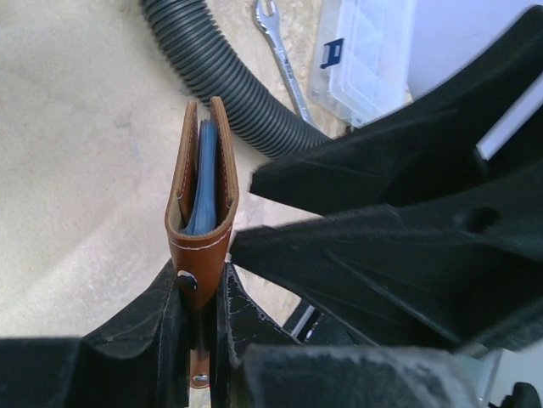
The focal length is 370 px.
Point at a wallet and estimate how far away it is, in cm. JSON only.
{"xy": [201, 207], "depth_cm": 10.6}
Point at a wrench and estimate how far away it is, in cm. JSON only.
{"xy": [266, 21], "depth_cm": 35.3}
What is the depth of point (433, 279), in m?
0.118
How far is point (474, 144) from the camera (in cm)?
14.0
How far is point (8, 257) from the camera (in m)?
0.223
